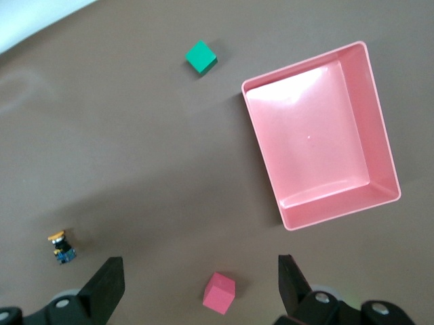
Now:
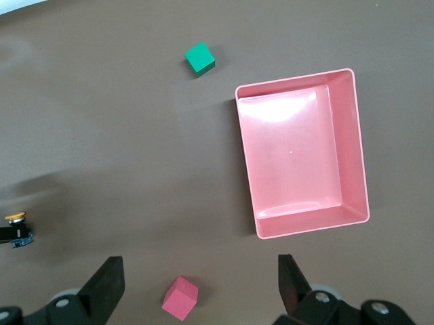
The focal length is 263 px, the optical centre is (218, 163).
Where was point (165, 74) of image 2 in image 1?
[169, 79]
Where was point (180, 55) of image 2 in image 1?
[180, 58]
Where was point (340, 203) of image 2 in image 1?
[368, 181]
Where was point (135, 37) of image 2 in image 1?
[133, 47]
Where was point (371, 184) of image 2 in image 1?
[399, 157]
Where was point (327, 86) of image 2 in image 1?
[338, 62]
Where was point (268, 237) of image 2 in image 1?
[295, 227]
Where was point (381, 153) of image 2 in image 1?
[407, 123]
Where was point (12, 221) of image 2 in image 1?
[55, 241]
